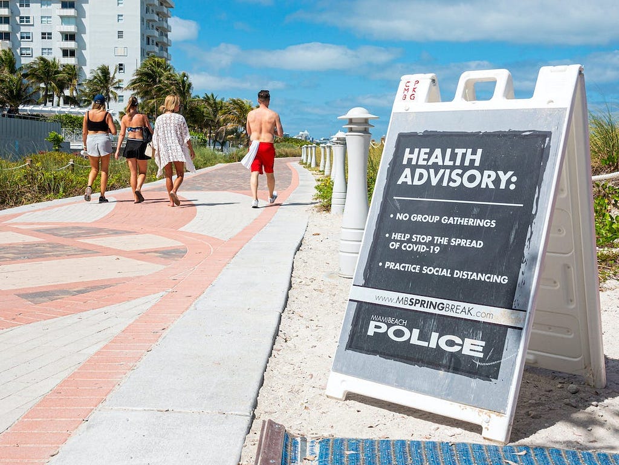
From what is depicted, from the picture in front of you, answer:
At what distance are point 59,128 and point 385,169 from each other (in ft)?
139

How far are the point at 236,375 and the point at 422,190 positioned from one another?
1.31 metres

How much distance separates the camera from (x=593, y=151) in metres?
8.94

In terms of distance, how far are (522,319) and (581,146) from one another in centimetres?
85

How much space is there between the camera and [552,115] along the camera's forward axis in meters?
2.71

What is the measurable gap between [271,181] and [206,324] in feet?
23.8

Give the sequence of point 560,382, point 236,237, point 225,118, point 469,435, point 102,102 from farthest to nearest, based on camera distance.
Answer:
point 225,118
point 102,102
point 236,237
point 560,382
point 469,435

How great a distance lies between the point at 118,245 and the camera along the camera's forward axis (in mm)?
7512

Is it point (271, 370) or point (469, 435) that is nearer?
point (469, 435)

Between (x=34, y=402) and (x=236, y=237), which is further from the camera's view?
(x=236, y=237)

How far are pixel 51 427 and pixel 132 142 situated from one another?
9142 millimetres

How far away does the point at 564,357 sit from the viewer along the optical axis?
3258 mm

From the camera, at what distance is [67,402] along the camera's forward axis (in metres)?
2.85

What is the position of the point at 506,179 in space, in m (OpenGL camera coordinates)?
(0.87, 0.23, -2.77)

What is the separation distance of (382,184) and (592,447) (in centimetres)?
149

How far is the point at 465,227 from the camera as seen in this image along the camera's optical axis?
2.82 metres

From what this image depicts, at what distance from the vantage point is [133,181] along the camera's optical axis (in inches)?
452

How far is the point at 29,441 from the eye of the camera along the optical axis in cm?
249

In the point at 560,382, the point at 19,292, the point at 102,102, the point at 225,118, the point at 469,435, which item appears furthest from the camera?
the point at 225,118

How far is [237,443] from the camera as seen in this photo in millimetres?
2461

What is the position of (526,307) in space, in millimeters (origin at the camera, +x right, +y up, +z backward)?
(887, -306, -2576)

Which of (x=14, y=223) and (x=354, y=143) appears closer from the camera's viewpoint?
(x=354, y=143)

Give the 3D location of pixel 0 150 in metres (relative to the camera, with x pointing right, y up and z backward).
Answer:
(-8.37, 2.22, -17.03)
